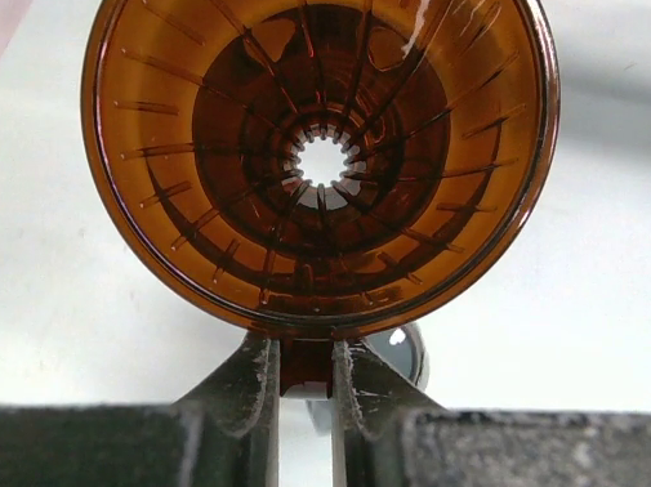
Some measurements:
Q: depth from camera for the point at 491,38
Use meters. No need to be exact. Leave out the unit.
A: 0.12
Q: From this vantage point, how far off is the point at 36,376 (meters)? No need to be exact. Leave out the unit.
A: 0.44
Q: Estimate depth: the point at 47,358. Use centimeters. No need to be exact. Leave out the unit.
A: 44
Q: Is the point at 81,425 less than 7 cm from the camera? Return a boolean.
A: true
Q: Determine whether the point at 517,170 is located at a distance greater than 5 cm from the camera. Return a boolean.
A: true
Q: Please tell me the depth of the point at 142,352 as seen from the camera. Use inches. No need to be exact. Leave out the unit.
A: 17
